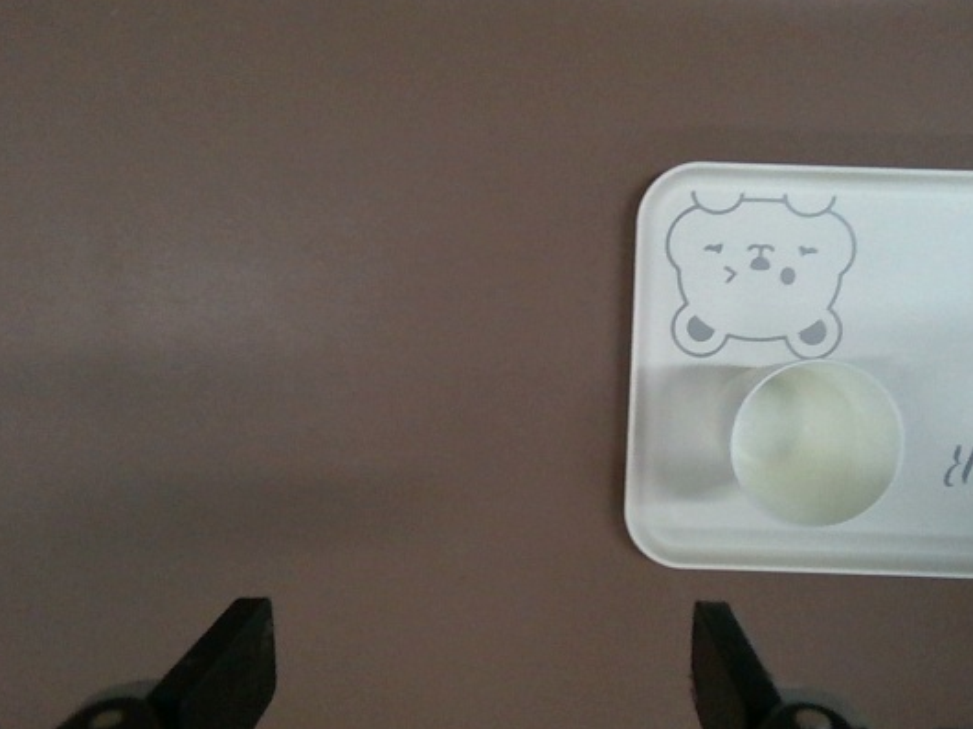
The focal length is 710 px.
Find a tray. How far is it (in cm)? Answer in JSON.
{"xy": [955, 287], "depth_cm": 38.7}
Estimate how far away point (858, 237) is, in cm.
38.6
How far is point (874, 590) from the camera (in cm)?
40.1
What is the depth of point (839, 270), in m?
0.39
